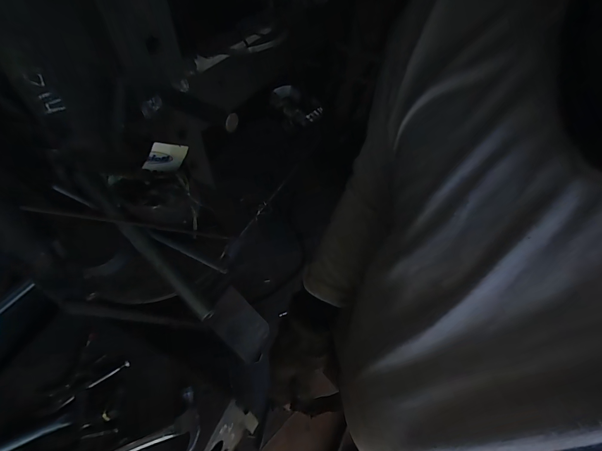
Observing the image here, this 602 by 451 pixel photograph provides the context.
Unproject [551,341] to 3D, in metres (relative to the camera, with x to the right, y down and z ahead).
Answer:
(0.130, 0.061, 0.163)

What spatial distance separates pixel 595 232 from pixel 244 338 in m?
1.094

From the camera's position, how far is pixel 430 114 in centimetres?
19.9

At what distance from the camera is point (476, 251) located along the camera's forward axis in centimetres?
18.1

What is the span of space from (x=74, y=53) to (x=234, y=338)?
0.890 meters

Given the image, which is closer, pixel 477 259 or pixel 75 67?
pixel 477 259

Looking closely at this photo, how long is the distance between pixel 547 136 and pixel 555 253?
0.058 meters

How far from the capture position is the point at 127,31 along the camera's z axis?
510mm

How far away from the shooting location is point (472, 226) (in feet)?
0.595

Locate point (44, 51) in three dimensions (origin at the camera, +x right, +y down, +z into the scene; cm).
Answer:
(-40.1, -27.3, 49.0)

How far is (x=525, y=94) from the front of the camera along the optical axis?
15.8 centimetres

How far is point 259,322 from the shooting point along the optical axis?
1.160 meters

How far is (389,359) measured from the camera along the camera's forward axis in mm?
254

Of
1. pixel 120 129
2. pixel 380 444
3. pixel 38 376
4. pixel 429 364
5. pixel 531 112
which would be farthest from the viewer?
pixel 38 376

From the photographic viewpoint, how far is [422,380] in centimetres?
22.9

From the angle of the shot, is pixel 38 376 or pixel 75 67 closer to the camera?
pixel 75 67

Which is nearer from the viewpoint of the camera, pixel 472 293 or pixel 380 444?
pixel 472 293

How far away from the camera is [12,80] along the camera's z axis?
0.466 m

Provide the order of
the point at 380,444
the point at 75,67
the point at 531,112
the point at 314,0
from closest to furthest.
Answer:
1. the point at 531,112
2. the point at 380,444
3. the point at 75,67
4. the point at 314,0

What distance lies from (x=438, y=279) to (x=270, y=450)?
3.758ft

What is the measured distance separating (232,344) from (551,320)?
1.041 m

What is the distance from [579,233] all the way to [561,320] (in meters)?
0.046

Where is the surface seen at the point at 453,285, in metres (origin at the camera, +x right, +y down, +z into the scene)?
(0.096, 0.037, 0.196)
